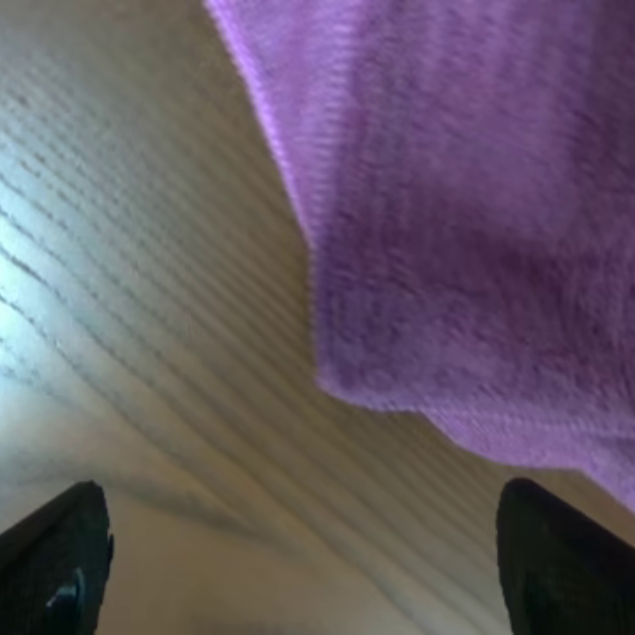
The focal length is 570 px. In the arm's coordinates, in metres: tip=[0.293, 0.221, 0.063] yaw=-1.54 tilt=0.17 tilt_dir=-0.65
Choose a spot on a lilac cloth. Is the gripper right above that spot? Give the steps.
Lilac cloth: pixel (572, 164)
Where the gripper would land: (268, 359)
Gap right in the image: about 0.082 m
Gap up in the image: about 0.056 m
Image right, in the arm's axes = (cos(yaw), sin(yaw)) = (cos(-1.54), sin(-1.54)) = (0.031, -1.000)
Image up, in the arm's axes = (-sin(yaw), cos(yaw)) = (1.000, 0.031)
Move = gap right * image right + gap up * image up = 0.082 * (0.031, -1.000) + 0.056 * (1.000, 0.031) = (0.059, -0.080) m
New position = tip + move = (0.293, 0.221) + (0.059, -0.080) = (0.352, 0.141) m
Length of the move = sqrt(0.059^2 + (-0.080)^2) = 0.099 m
Lined up (within 0.02 m)? 0.099 >= 0.02, so no
